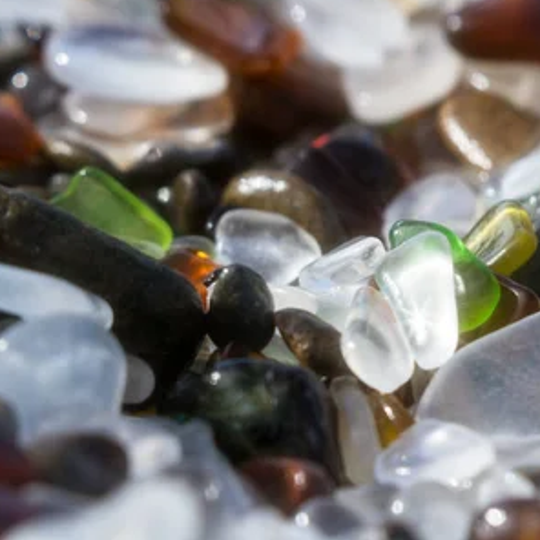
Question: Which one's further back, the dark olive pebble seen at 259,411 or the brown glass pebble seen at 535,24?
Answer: the brown glass pebble

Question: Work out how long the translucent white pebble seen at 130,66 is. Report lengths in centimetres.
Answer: roughly 2.0 cm

